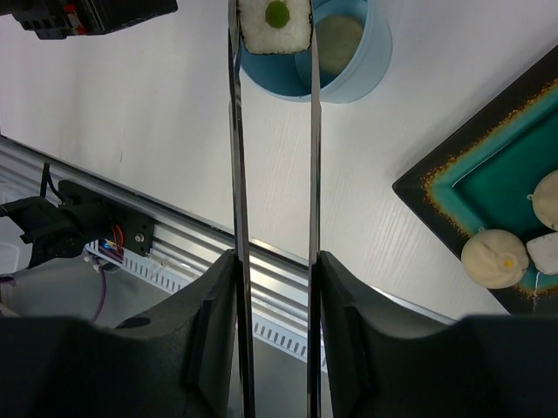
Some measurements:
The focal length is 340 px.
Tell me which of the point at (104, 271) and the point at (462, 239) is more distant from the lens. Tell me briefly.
Probably the point at (104, 271).

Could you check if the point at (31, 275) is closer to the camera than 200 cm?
yes

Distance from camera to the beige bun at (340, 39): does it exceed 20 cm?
yes

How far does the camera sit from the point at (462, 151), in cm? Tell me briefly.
Somewhere near 33.2 cm.

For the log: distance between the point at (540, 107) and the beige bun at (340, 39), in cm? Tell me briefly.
Roughly 19.4 cm in a straight line.

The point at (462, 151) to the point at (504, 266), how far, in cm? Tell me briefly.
About 11.6 cm.

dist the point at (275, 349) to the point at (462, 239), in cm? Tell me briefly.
30.9 cm or so.

